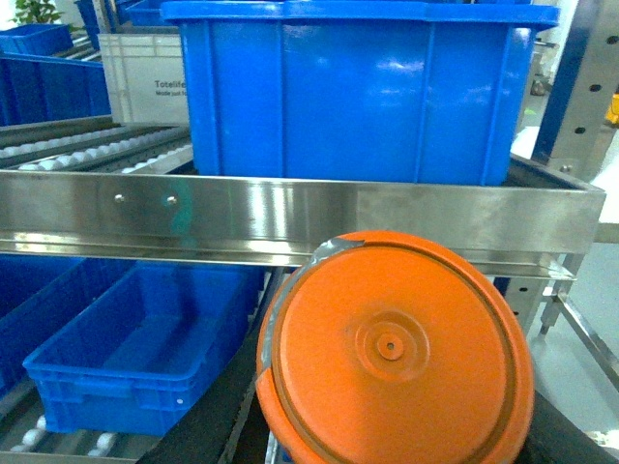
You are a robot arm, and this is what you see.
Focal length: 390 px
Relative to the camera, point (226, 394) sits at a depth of 0.065 m.
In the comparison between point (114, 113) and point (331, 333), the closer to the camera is point (331, 333).
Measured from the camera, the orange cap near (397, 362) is 0.064 m away.
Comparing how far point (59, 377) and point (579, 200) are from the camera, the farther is point (59, 377).
